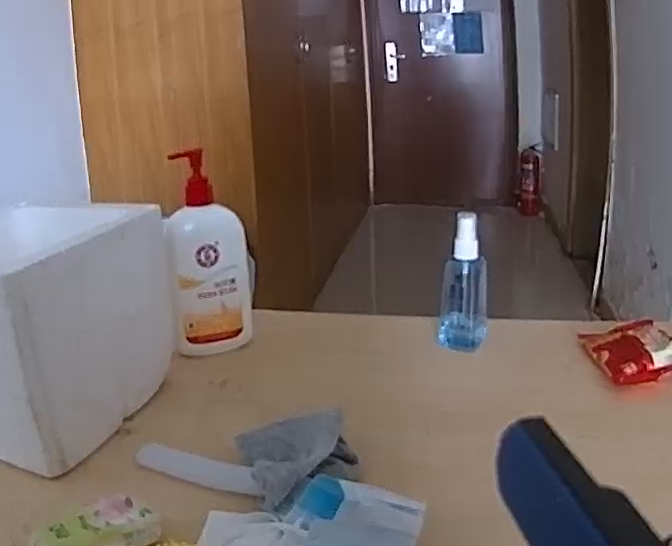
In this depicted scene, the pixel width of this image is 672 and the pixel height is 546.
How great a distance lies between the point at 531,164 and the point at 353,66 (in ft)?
4.42

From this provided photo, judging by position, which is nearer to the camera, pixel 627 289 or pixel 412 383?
pixel 412 383

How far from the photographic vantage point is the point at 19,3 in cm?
147.2

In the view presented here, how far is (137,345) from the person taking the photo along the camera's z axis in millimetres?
475

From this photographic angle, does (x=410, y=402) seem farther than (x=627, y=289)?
No

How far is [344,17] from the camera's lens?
3.27m

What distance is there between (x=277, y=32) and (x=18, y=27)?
893 millimetres

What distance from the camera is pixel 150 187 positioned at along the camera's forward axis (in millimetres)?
1890

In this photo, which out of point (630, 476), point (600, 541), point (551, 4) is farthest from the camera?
point (551, 4)

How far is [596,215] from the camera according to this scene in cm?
295.5

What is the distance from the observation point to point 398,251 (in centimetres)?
334.4

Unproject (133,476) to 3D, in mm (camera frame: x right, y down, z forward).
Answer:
(-140, 147, 404)

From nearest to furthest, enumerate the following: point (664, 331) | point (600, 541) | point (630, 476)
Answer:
point (600, 541) < point (630, 476) < point (664, 331)

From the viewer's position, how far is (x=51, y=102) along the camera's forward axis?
1.68m

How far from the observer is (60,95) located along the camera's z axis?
171.4 cm

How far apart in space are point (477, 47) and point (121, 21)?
9.172ft

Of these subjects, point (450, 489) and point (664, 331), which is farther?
point (664, 331)

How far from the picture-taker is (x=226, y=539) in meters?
0.34

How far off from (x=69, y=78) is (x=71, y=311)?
1.65m

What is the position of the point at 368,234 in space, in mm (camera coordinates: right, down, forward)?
(194, -226, 3640)

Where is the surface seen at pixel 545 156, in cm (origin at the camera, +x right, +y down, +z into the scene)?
(139.4, -74.1, 382.4)

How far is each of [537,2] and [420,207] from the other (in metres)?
1.64

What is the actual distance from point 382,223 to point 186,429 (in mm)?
3491
